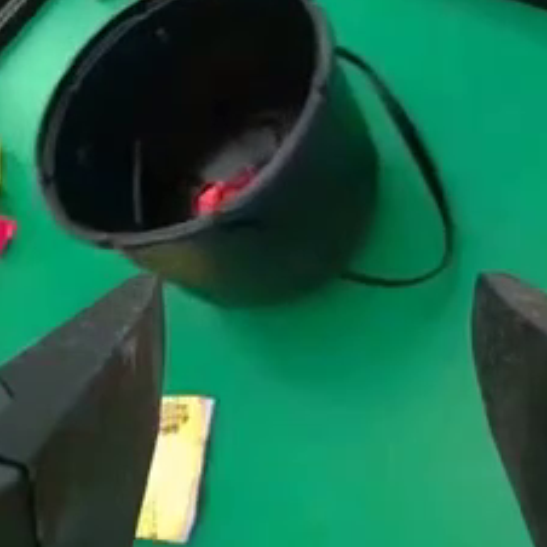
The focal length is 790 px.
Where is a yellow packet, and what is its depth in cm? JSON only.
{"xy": [165, 521], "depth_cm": 42.7}
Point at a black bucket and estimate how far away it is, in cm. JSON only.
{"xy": [204, 105], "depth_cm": 51.4}
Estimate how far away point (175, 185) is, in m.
0.521
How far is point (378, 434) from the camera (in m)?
0.404
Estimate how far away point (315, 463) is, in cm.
41.2
